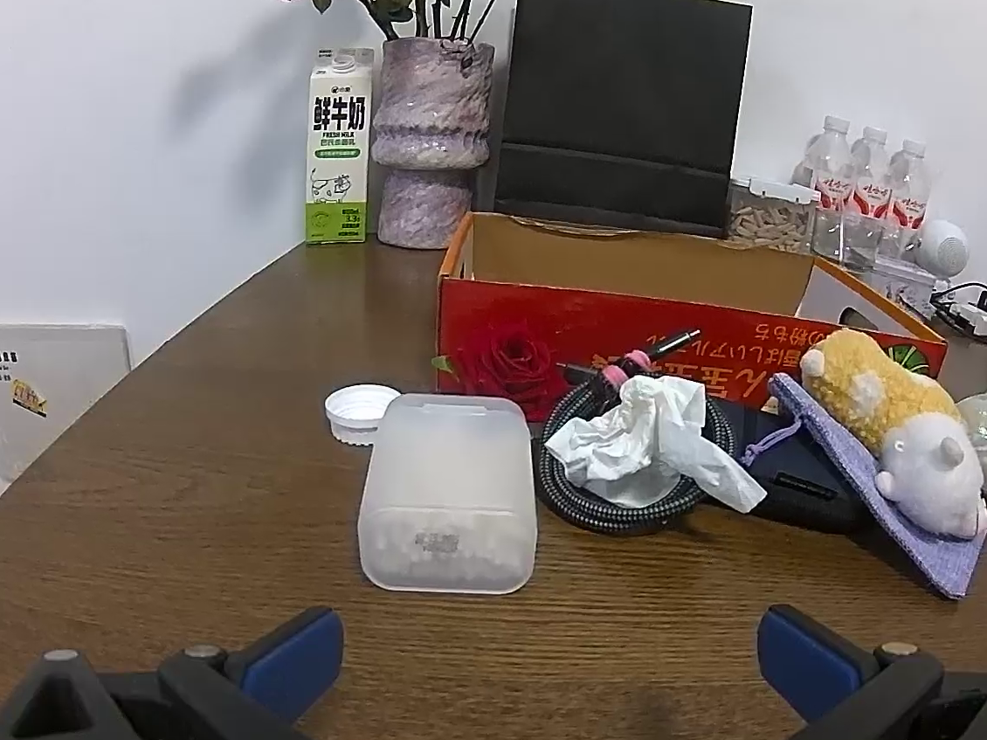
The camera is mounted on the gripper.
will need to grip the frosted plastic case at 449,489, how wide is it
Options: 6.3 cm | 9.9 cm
6.3 cm
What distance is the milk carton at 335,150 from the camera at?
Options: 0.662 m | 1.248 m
0.662 m
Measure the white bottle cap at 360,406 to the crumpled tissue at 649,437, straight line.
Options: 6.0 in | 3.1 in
6.0 in
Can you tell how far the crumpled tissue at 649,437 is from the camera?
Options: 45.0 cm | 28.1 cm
28.1 cm
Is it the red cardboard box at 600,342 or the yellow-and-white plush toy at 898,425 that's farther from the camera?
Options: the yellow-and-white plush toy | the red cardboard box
the red cardboard box
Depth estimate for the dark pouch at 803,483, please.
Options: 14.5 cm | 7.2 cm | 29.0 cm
29.0 cm
